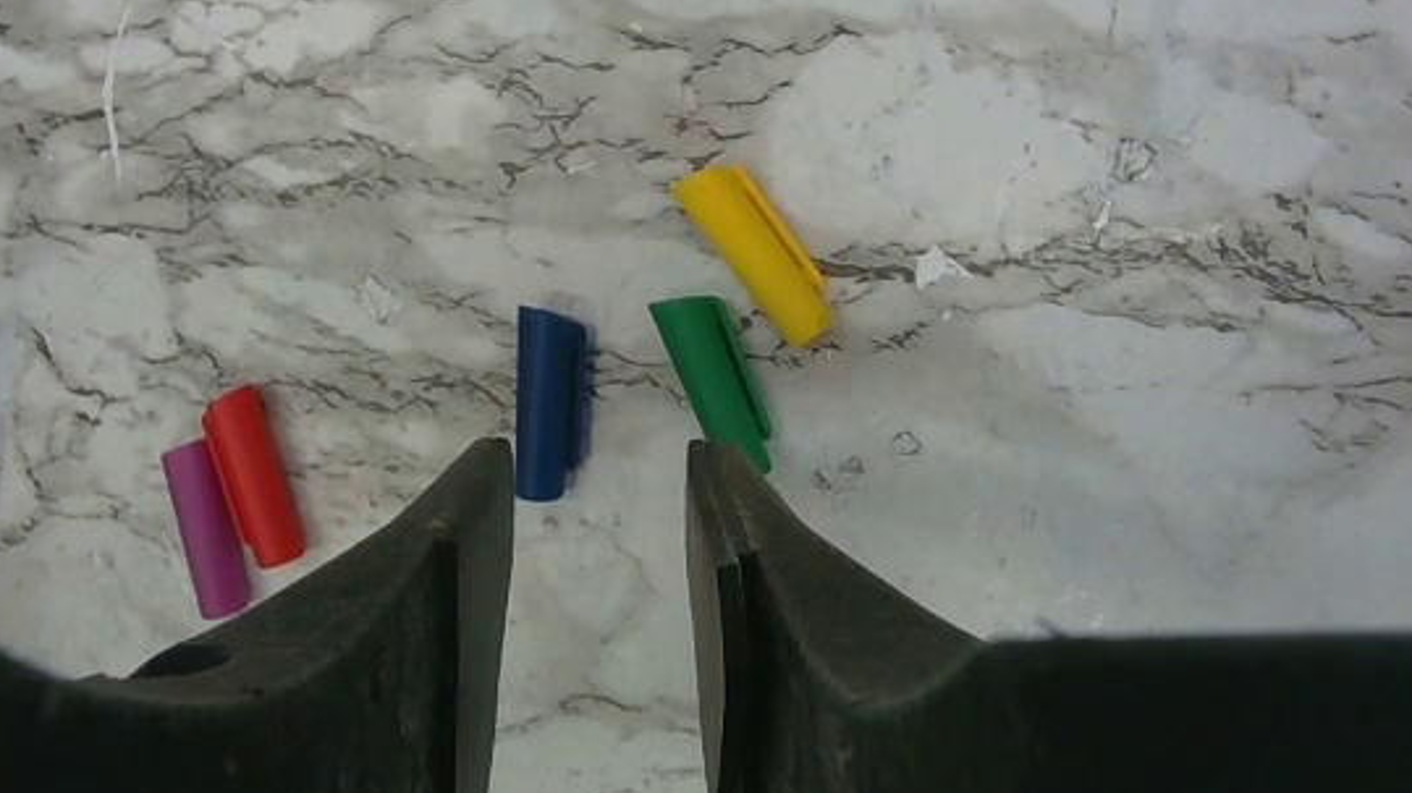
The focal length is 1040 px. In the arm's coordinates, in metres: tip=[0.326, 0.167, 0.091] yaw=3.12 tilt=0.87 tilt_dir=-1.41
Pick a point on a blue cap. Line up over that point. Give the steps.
Blue cap: pixel (551, 393)
Where the gripper would land: (681, 405)
Error right in the image ≈ -0.026 m
Error up in the image ≈ 0.003 m
Image right, in the arm's axes = (cos(yaw), sin(yaw)) = (cos(3.12), sin(3.12)) = (-1.000, 0.022)
Image up, in the arm's axes = (-sin(yaw), cos(yaw)) = (-0.022, -1.000)
Move = error right * image right + error up * image up = -0.026 * (-1.000, 0.022) + 0.003 * (-0.022, -1.000) = (0.026, -0.004) m
Target = tip + move = (0.326, 0.167) + (0.026, -0.004) = (0.352, 0.163) m
Distance to move = sqrt(0.026^2 + (-0.004)^2) = 0.026 m
Lined up already (within 0.02 m)? 0.026 >= 0.02, so no
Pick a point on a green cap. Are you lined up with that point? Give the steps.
Green cap: pixel (698, 325)
Where the gripper would land: (681, 405)
Error right in the image ≈ 0.006 m
Error up in the image ≈ 0.018 m
Image right, in the arm's axes = (cos(yaw), sin(yaw)) = (cos(3.12), sin(3.12)) = (-1.000, 0.022)
Image up, in the arm's axes = (-sin(yaw), cos(yaw)) = (-0.022, -1.000)
Move = error right * image right + error up * image up = 0.006 * (-1.000, 0.022) + 0.018 * (-0.022, -1.000) = (-0.006, -0.018) m
Target = tip + move = (0.326, 0.167) + (-0.006, -0.018) = (0.320, 0.149) m
Distance to move = sqrt((-0.006)^2 + (-0.018)^2) = 0.019 m
Lined up (within 0.02 m)? 0.019 < 0.02, so yes
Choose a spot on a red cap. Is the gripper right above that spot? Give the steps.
Red cap: pixel (237, 420)
Where the gripper would land: (681, 405)
Error right in the image ≈ -0.100 m
Error up in the image ≈ -0.004 m
Image right, in the arm's axes = (cos(yaw), sin(yaw)) = (cos(3.12), sin(3.12)) = (-1.000, 0.022)
Image up, in the arm's axes = (-sin(yaw), cos(yaw)) = (-0.022, -1.000)
Move = error right * image right + error up * image up = -0.100 * (-1.000, 0.022) + (-0.004) * (-0.022, -1.000) = (0.100, 0.002) m
Target = tip + move = (0.326, 0.167) + (0.100, 0.002) = (0.426, 0.169) m
Distance to move = sqrt(0.100^2 + 0.002^2) = 0.100 m
Lined up (within 0.02 m)? 0.100 >= 0.02, so no
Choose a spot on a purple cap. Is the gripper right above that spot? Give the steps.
Purple cap: pixel (189, 472)
Where the gripper would land: (681, 405)
Error right in the image ≈ -0.113 m
Error up in the image ≈ -0.016 m
Image right, in the arm's axes = (cos(yaw), sin(yaw)) = (cos(3.12), sin(3.12)) = (-1.000, 0.022)
Image up, in the arm's axes = (-sin(yaw), cos(yaw)) = (-0.022, -1.000)
Move = error right * image right + error up * image up = -0.113 * (-1.000, 0.022) + (-0.016) * (-0.022, -1.000) = (0.113, 0.014) m
Target = tip + move = (0.326, 0.167) + (0.113, 0.014) = (0.439, 0.181) m
Distance to move = sqrt(0.113^2 + 0.014^2) = 0.114 m
Lined up (within 0.02 m)? 0.114 >= 0.02, so no
